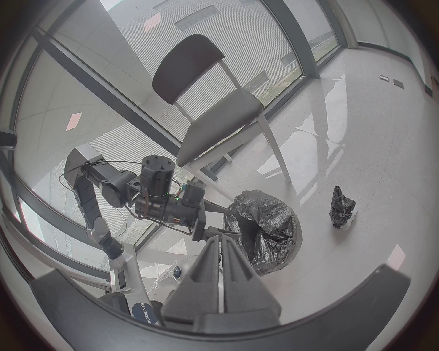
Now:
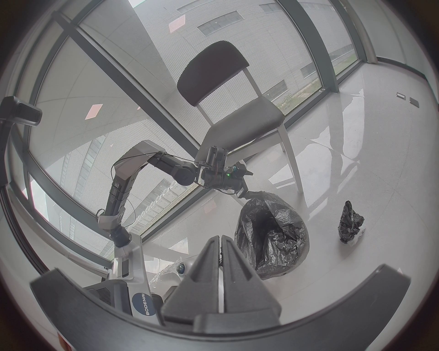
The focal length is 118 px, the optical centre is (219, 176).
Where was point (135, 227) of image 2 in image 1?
[130, 234]
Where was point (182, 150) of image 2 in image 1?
[163, 150]
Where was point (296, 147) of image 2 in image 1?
[280, 137]
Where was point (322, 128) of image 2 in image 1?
[306, 115]
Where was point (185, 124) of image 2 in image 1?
[165, 123]
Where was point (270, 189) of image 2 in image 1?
[259, 181]
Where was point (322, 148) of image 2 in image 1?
[307, 135]
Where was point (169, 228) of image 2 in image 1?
[163, 232]
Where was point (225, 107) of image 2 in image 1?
[204, 102]
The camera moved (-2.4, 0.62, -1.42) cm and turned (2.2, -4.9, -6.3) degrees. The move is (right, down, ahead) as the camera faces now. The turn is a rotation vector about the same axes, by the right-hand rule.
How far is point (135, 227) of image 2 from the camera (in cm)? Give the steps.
Match in image 1: (130, 234)
Lens distortion: too large to triangulate
Estimated depth: about 116.2 cm
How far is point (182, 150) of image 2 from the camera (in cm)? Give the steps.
Match in image 1: (163, 150)
Lens distortion: small
Corrected for the turn = (163, 150) rotated by (-2.2, 4.9, 6.3) degrees = (178, 150)
Shift in x = 178 - 182 = -4 px, too small to triangulate
Estimated depth: about 87.9 cm
